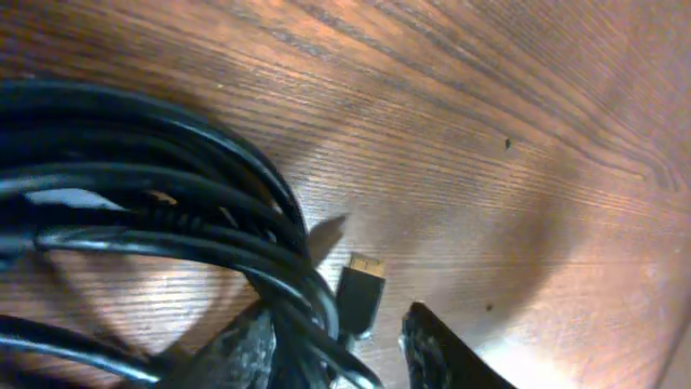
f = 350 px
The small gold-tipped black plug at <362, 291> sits 0.130 m from the camera.
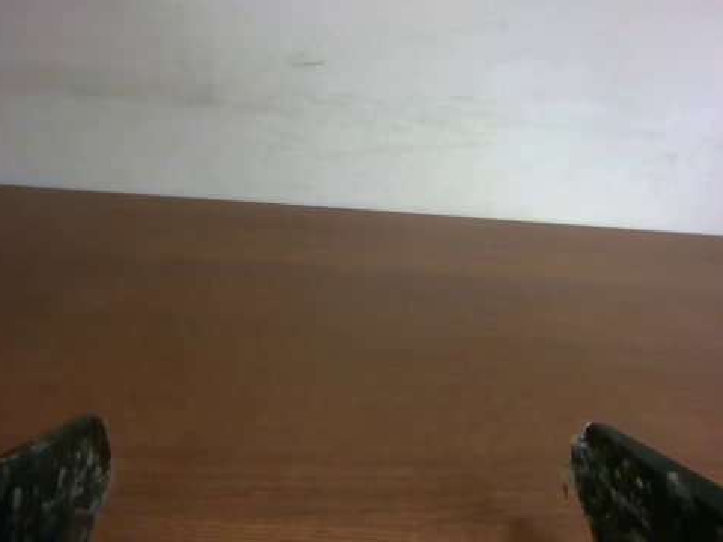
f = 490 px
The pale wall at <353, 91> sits 0.557 m from the camera.
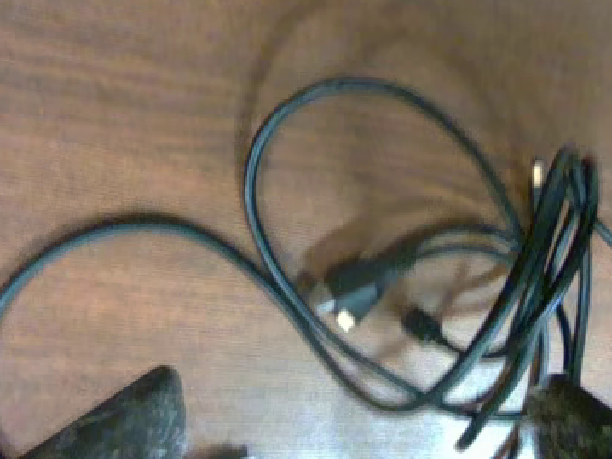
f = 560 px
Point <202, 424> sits 0.266 m from the camera.
